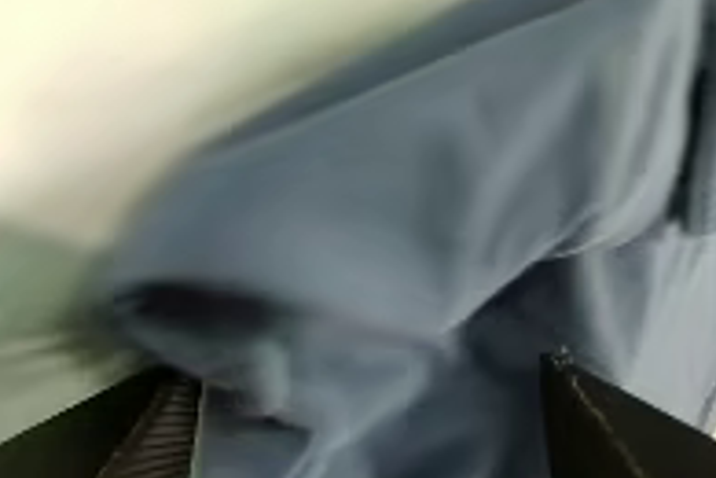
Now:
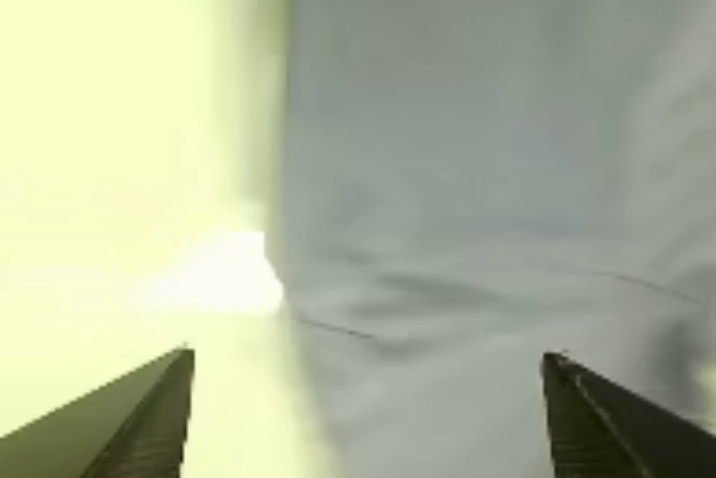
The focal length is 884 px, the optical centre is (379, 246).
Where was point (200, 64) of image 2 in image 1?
out of view
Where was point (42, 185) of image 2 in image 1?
out of view
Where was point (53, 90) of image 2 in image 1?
out of view
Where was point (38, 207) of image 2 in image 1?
out of view
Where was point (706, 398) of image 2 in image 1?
out of view
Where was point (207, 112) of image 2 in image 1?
out of view
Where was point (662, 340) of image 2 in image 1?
out of view
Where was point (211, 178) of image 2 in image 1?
out of view
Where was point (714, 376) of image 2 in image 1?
out of view
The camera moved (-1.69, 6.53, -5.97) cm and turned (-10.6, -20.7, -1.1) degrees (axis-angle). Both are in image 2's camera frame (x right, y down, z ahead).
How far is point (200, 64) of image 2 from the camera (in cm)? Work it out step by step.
Same point in image 1: out of view, so can't triangulate
Estimated depth ≈ 21.5 cm
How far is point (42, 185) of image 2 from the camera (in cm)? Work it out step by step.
Same point in image 1: out of view, so can't triangulate
Estimated depth ≈ 21.6 cm
